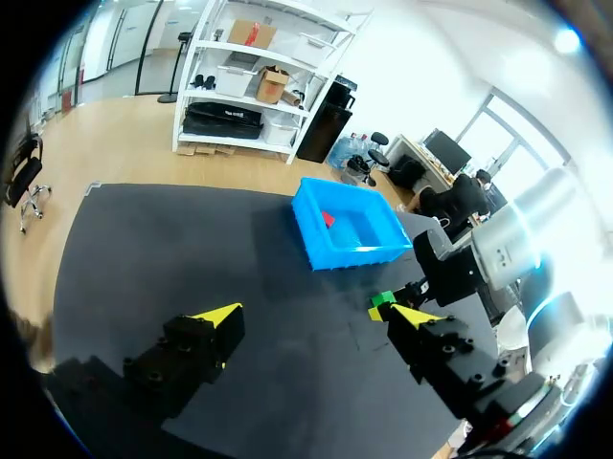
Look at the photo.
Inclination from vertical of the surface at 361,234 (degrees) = 89
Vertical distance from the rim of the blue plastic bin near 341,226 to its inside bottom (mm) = 68
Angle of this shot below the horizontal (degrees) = 43
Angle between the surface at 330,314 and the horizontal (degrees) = 0
